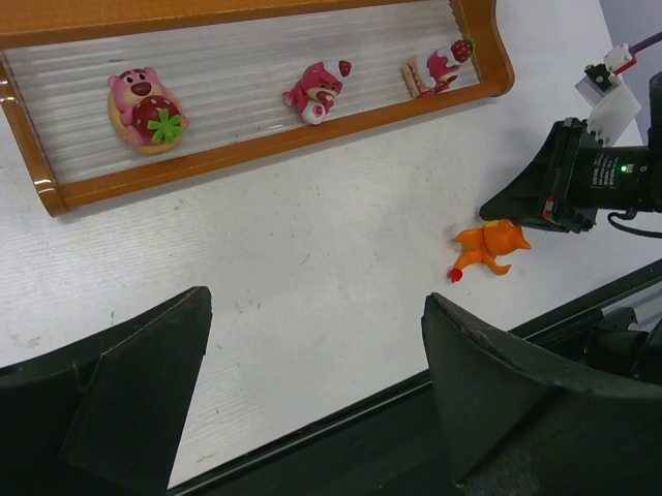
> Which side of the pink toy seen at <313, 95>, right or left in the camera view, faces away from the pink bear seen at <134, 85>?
right
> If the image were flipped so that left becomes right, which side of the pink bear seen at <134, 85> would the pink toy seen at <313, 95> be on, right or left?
left
